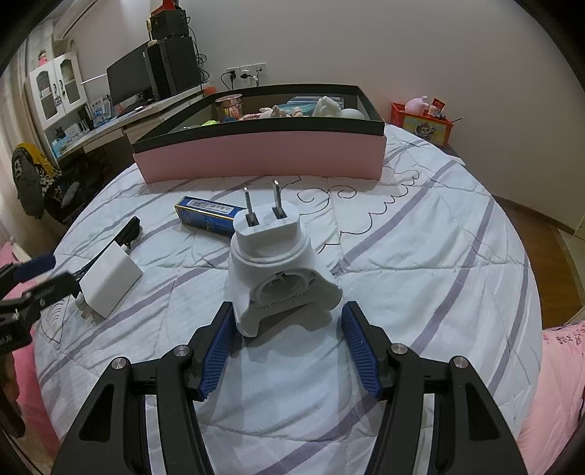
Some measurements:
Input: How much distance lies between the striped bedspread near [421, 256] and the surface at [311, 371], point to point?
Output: Around 3.9 inches
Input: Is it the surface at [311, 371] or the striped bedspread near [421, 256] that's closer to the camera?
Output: The surface at [311, 371]
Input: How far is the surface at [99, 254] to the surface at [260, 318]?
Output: Around 6.8 inches
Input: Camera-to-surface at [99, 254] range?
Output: Around 6.1 inches
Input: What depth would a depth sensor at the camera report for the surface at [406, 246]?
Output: Around 5.3 inches
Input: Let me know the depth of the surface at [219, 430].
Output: Around 3.0 inches
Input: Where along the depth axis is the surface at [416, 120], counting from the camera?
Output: Around 33.5 inches
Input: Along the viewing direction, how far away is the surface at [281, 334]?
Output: Around 4.3 inches
